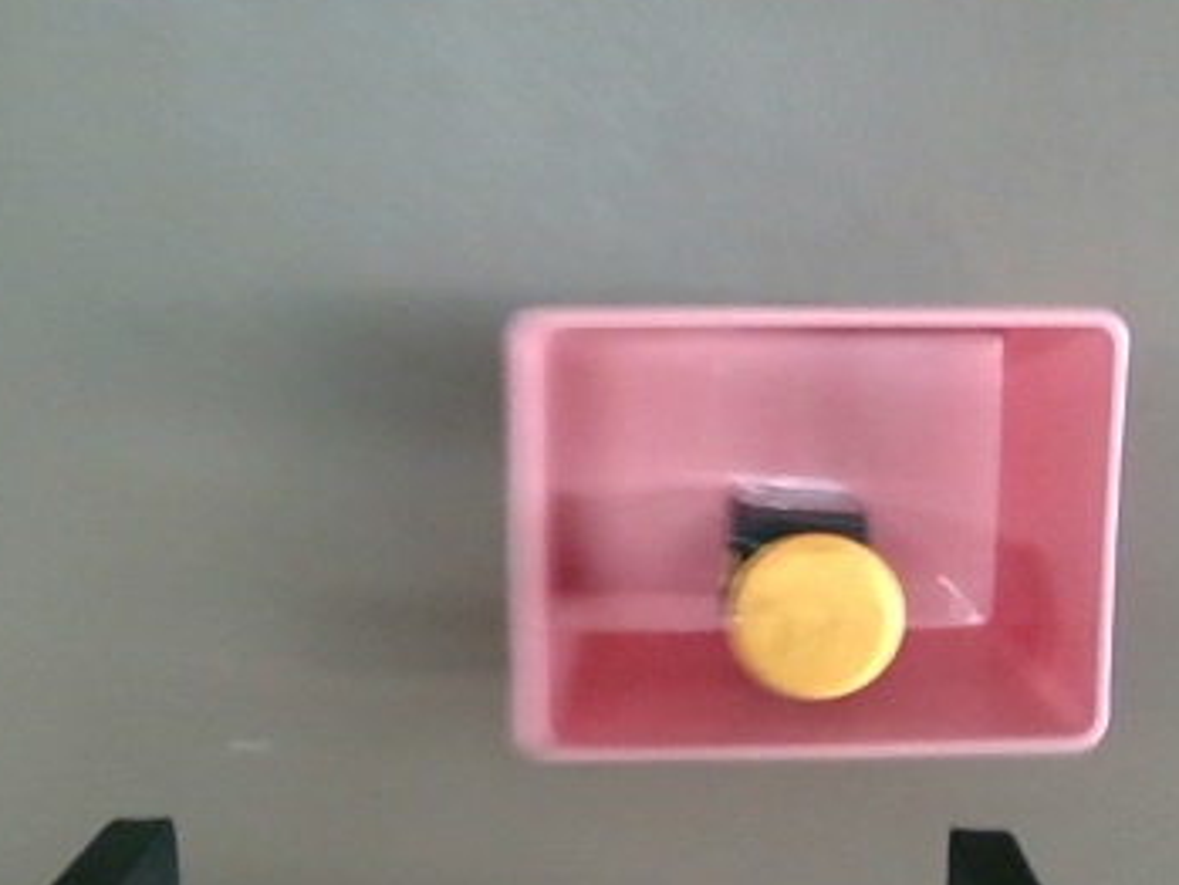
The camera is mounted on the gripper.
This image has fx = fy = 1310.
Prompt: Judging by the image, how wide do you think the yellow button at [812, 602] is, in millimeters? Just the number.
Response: 41

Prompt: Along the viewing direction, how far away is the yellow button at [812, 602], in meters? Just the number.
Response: 0.301

